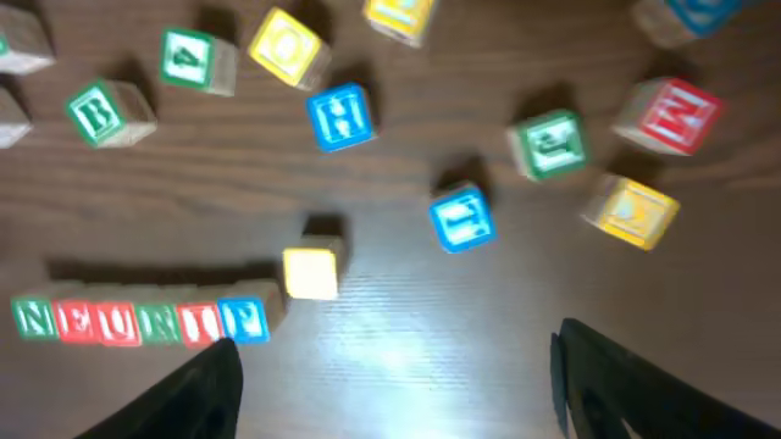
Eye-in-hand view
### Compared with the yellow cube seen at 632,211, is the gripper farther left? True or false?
True.

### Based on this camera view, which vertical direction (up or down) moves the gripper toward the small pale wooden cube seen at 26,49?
Up.

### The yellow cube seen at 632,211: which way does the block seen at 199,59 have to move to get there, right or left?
Right.

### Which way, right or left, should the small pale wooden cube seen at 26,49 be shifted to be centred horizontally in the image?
Right.

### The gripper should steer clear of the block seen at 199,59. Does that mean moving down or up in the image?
Down.

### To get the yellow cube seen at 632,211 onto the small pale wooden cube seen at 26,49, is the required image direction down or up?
Up.

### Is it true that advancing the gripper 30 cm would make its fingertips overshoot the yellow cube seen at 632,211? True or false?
True.

